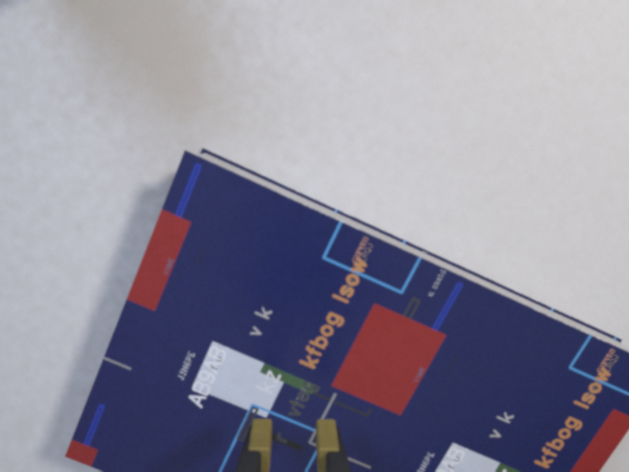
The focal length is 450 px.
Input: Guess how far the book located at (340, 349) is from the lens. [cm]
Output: It's 17.9 cm away.
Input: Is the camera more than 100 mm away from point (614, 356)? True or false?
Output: true
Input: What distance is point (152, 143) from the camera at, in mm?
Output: Looks like 189 mm.
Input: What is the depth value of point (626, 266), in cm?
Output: Approximately 20.3 cm.
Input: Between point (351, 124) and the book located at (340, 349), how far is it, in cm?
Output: Somewhere around 9.1 cm.
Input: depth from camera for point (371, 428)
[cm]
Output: Point (371, 428) sits about 18.7 cm away.
